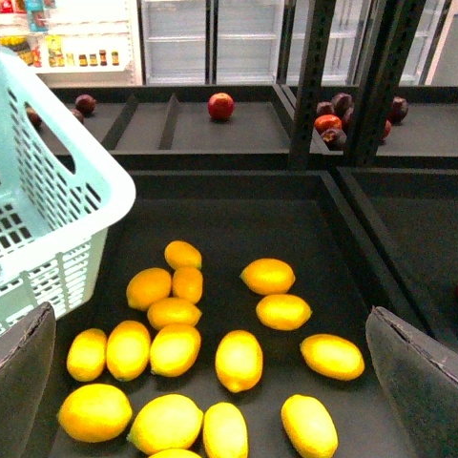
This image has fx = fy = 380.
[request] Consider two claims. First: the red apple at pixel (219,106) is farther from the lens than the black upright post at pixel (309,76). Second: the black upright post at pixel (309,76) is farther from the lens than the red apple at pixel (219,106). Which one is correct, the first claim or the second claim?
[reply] the first claim
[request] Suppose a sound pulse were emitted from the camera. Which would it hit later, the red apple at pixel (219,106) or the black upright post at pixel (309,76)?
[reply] the red apple
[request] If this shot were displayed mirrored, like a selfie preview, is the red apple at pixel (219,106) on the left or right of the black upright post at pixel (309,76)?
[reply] right
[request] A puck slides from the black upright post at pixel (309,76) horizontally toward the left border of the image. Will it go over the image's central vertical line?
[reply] yes
